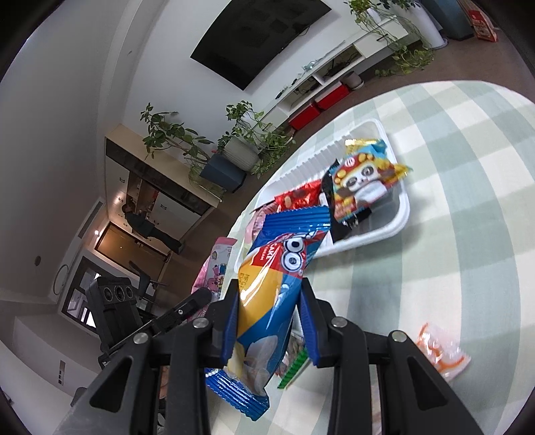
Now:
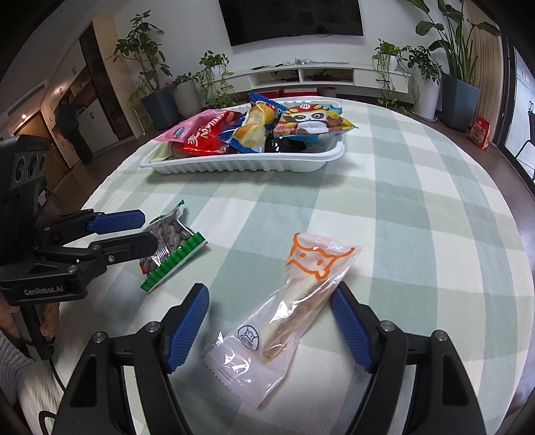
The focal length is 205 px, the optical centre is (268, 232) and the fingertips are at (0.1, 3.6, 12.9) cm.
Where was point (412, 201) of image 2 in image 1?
[491, 223]
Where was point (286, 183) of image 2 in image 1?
[370, 257]
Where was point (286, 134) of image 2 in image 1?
[349, 214]
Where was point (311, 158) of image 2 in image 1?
[384, 234]
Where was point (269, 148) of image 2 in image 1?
[338, 230]
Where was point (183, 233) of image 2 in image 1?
[298, 340]
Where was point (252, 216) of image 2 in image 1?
[351, 307]
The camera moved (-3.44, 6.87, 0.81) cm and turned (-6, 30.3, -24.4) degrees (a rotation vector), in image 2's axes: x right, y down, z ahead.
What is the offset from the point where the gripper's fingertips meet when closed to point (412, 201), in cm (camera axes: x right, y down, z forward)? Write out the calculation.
In image 1: (491, 223)
Lens distortion: too large to triangulate
Depth ≈ 15.3 cm
Right of the camera ≈ 13.3 cm
Down from the camera ≈ -2.8 cm
From the fingertips = (right, down, depth) - fingertips = (13.3, -2.8, 15.3) - (0.1, 3.6, 12.9) = (13.2, -6.4, 2.4) cm
Is that point where the fingertips would close? no
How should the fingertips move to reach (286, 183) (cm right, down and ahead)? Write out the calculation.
In image 1: (370, 257)
Lens distortion: too large to triangulate
Depth ≈ 19.5 cm
Right of the camera = (x - centre x) * depth / focal length = (286 - 268) * 19.5 / 205 = 1.7 cm
Down from the camera = (y - centre y) * depth / focal length = (183 - 232) * 19.5 / 205 = -4.7 cm
From the fingertips = (right, down, depth) - fingertips = (1.7, -4.7, 19.5) - (0.1, 3.6, 12.9) = (1.6, -8.3, 6.6) cm
Is that point where the fingertips would close? no
